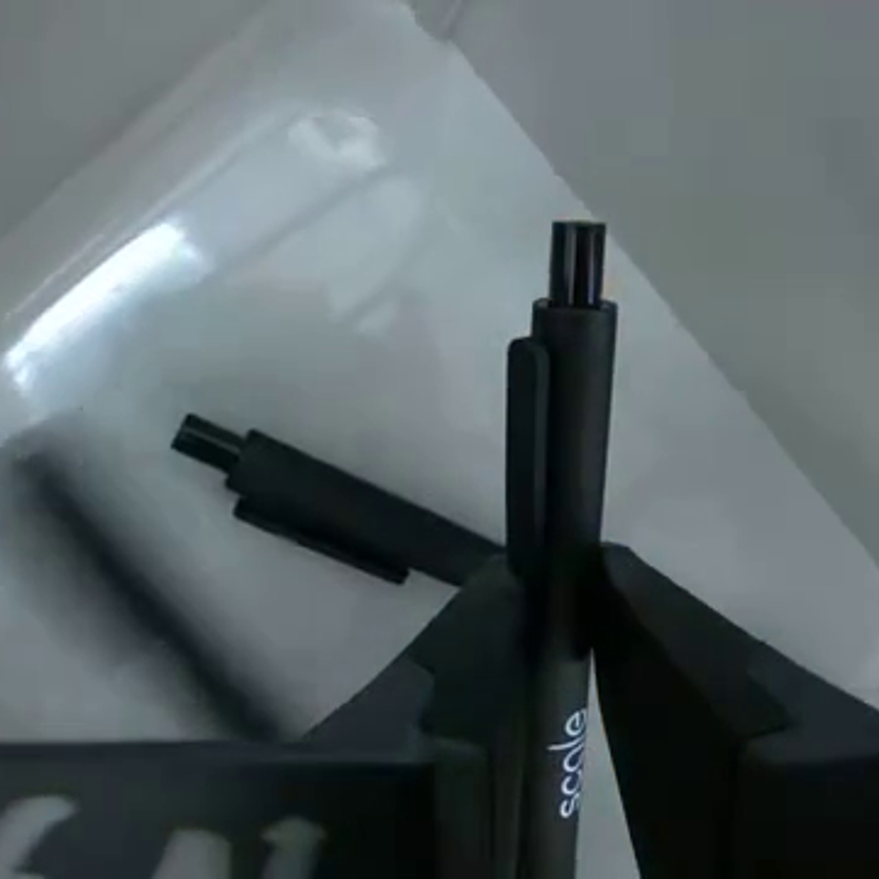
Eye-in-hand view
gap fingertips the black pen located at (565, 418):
3 centimeters
